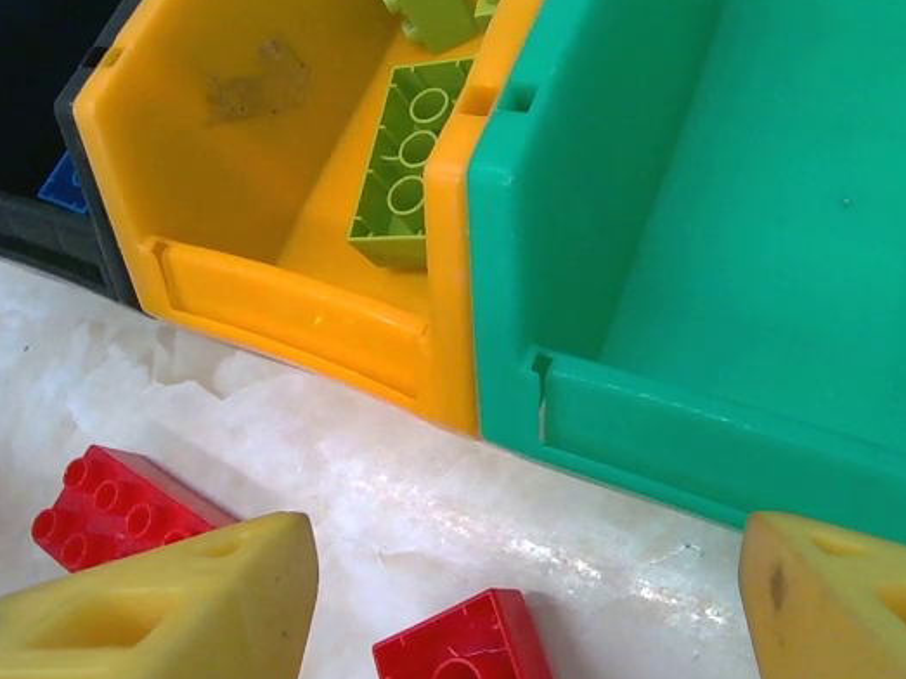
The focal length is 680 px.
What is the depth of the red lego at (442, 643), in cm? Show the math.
Real size ≈ 3.7 cm
Edge pixels: (376, 643), (541, 643)
Apparent size = 541 − 376 = 165 px
Depth = focal length × real size / apparent size = 680 × 3.7 / 165 = 15.2 cm
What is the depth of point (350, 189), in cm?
23.6
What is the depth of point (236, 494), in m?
0.208
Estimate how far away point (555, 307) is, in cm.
14.4
